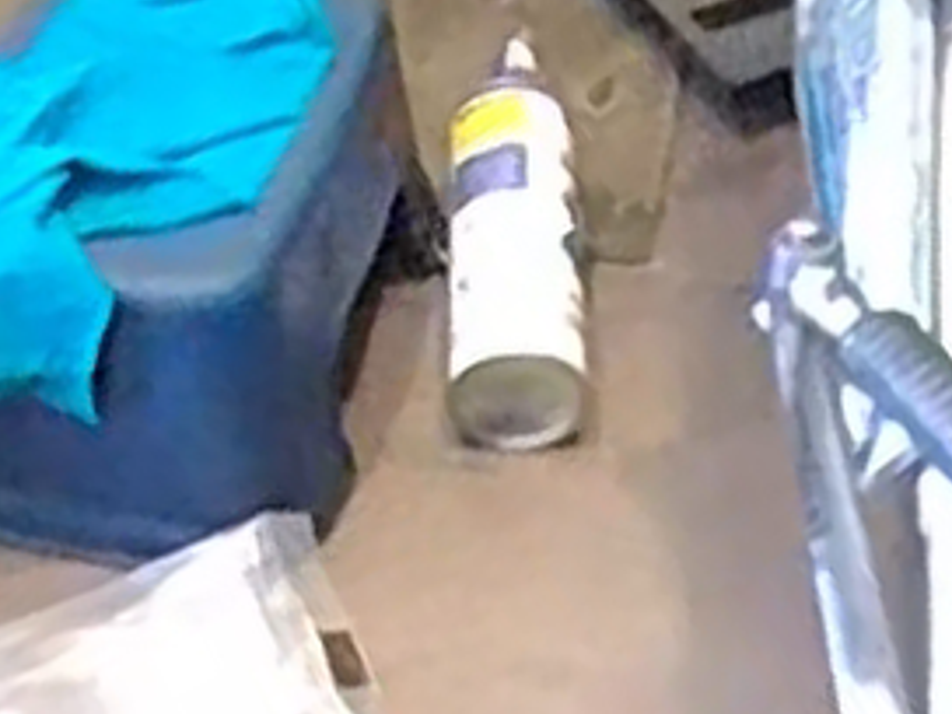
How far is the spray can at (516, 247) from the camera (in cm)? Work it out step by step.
Edge pixels: (519, 36), (516, 457)
Physical span ≈ 21.6 cm
Span in the image = √((519 − 516)² + (457 − 36)²) = 421 px
Focal length ≈ 2240 px
Depth = focal length × physical span ÷ span in the image = 2240 × 21.6 ÷ 421 = 114.9 cm
